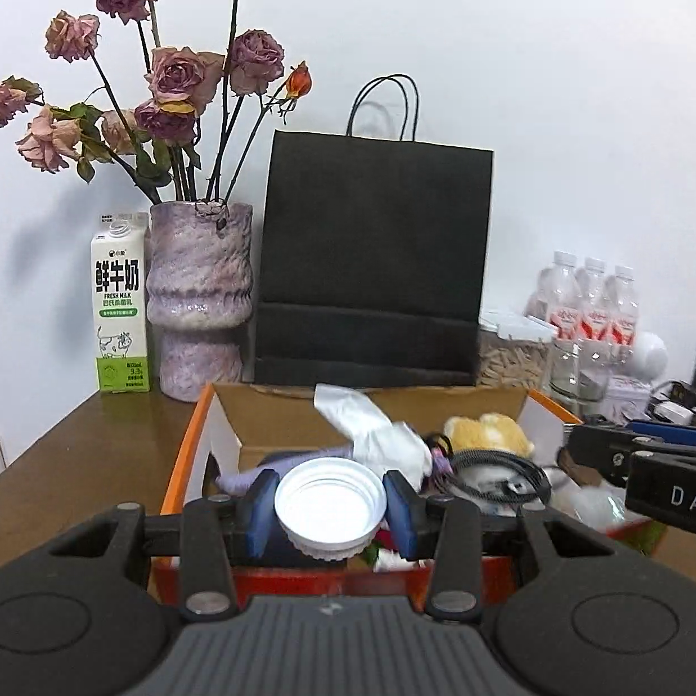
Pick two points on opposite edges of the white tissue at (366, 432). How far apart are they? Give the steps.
Real span ≈ 8.2 cm
Edges: (314, 396), (428, 475)
Span in pixels = √((428 − 314)² + (475 − 396)²) = 139 px
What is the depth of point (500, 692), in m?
0.038
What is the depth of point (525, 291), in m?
0.579
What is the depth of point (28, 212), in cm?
53.3
